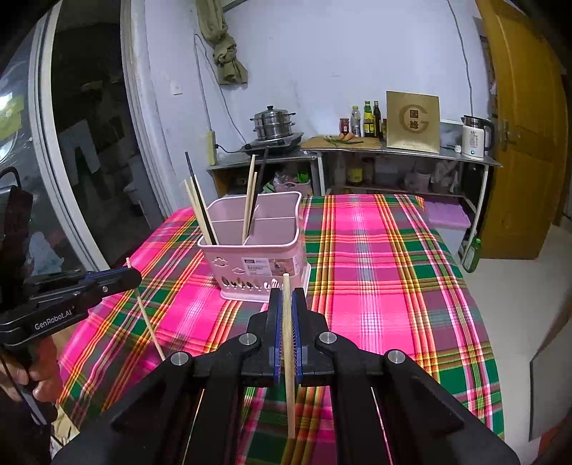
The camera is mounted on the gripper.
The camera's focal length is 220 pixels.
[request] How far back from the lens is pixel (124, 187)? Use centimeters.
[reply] Roughly 245.3 centimeters
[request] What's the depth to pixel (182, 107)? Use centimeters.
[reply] Roughly 105.4 centimeters
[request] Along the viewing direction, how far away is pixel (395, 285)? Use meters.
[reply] Roughly 0.310 meters
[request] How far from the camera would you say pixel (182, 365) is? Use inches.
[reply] Roughly 2.4 inches
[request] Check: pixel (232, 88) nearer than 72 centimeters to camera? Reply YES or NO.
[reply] NO
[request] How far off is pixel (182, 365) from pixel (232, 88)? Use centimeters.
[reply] Roughly 189.1 centimeters
